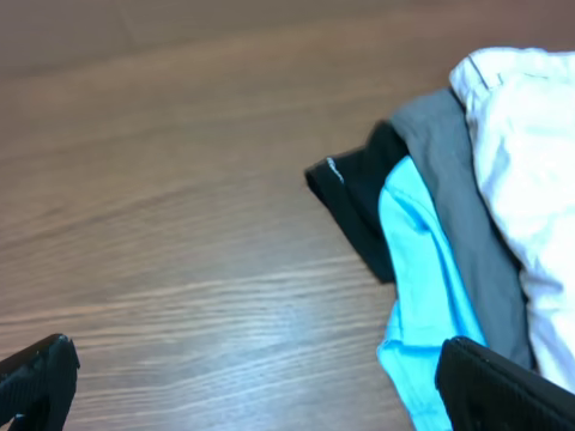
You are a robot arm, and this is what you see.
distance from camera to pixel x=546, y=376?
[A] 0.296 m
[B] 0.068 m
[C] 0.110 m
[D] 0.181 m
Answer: [A] 0.296 m
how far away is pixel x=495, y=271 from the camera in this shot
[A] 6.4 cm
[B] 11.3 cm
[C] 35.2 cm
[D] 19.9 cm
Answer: [C] 35.2 cm
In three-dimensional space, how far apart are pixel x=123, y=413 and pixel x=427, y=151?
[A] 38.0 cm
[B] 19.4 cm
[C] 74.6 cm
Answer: [A] 38.0 cm
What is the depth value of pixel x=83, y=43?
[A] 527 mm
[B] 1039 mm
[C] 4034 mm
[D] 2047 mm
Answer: [A] 527 mm
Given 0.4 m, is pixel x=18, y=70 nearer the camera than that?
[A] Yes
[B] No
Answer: [B] No
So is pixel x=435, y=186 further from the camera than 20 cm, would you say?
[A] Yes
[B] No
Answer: [A] Yes
